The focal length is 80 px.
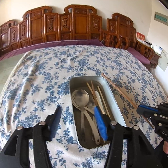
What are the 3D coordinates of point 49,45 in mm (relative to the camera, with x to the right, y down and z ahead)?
(-450, -513, 892)

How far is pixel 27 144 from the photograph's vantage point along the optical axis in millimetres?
45

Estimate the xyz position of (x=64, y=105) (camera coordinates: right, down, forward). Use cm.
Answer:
(-6.3, 6.7, 23.9)

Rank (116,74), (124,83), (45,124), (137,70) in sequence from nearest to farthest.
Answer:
1. (45,124)
2. (124,83)
3. (116,74)
4. (137,70)

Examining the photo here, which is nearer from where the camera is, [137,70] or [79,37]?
[137,70]

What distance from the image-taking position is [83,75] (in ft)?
1.135

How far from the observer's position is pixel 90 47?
59.3cm

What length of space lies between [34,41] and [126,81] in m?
1.344

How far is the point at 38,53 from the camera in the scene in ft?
1.586

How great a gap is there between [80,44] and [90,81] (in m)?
0.842

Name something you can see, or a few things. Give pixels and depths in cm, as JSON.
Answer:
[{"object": "grey metal tray", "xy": [109, 97], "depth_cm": 24.2}, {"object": "blue-flowered tablecloth", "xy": [52, 77], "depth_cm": 32.1}, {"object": "metal spoon", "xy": [80, 96], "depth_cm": 23.9}]

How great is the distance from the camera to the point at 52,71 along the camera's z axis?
1.127 feet

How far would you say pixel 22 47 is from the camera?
0.935 metres

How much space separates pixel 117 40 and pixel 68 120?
0.929 metres

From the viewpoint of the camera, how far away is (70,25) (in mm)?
971

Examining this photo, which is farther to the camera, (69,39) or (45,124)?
(69,39)

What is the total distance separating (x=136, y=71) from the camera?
17.46 inches

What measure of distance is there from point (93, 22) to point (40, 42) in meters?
0.901
